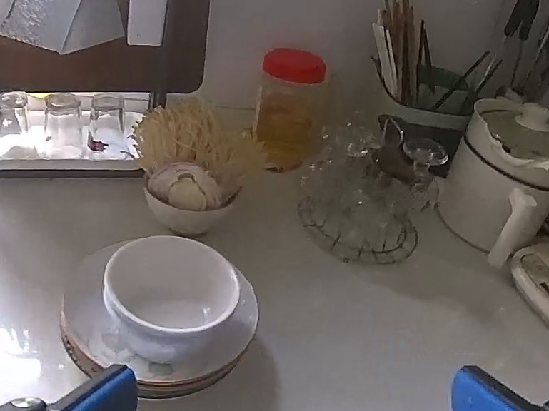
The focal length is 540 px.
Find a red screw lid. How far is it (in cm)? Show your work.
Location: (295, 66)
Endpoints: (262, 61), (325, 70)
Size in pixels = √((325 − 262)² + (70 − 61)²) = 64 px
Physical size ≈ 8.9 cm
Depth = focal length × physical size ÷ size in pixels = 540 × 8.9 ÷ 64 = 75.1 cm
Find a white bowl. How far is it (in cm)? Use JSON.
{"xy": [168, 287], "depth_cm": 51.6}
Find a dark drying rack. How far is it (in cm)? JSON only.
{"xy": [1, 66], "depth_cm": 59.9}
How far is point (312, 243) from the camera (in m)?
0.679
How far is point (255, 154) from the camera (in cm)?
63.7
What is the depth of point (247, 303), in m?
0.503
